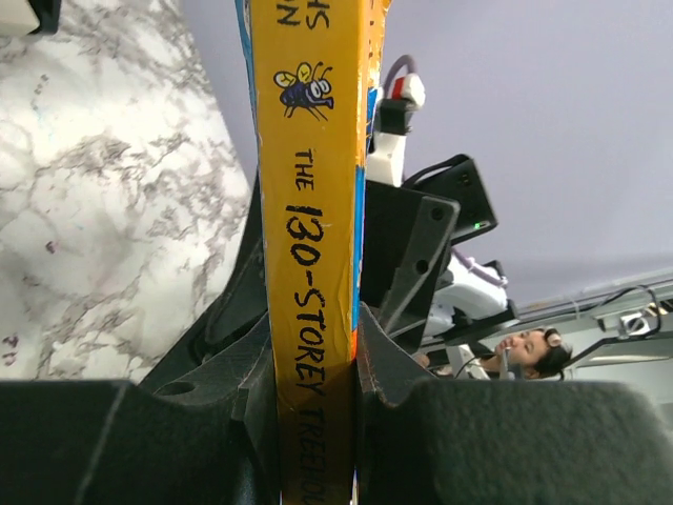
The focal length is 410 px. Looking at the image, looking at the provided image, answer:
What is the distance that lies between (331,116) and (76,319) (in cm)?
33.3

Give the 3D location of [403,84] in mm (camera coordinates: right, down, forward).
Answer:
(40, -108, 257)

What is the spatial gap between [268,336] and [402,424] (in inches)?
2.68

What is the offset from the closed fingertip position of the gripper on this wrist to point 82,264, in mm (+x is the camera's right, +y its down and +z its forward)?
(-211, -13, 196)

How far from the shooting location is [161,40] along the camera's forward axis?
22.54 inches

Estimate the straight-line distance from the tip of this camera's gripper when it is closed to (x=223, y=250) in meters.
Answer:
0.477

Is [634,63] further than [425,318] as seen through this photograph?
Yes

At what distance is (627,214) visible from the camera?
2.389 feet

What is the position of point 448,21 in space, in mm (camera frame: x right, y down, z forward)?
(172, -373, 646)

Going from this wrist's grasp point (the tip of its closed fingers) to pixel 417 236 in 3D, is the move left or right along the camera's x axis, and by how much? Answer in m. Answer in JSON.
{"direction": "right", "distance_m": 0.052}

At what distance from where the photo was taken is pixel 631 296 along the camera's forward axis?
71.6 centimetres

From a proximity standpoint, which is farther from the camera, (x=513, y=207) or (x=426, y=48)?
(x=513, y=207)

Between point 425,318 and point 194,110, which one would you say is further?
point 194,110

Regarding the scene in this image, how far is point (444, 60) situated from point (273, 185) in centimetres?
68.8

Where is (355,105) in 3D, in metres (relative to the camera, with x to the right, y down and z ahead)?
(0.003, -0.028, 0.076)

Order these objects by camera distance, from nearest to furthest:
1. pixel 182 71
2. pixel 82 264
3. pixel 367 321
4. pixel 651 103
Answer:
pixel 367 321 < pixel 82 264 < pixel 182 71 < pixel 651 103

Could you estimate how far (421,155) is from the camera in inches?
28.78

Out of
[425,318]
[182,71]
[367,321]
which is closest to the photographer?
[367,321]

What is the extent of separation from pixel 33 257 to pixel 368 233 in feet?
0.817

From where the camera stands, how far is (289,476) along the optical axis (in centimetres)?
10.8

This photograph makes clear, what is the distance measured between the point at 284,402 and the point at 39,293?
0.288m

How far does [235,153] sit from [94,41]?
1.019 feet

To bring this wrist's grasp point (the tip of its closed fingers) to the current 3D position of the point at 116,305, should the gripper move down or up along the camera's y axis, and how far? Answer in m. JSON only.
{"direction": "down", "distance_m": 0.025}

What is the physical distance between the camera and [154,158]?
1.591 ft

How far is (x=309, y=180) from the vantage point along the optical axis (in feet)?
0.266

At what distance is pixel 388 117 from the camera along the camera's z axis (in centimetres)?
25.6

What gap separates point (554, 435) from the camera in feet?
0.102
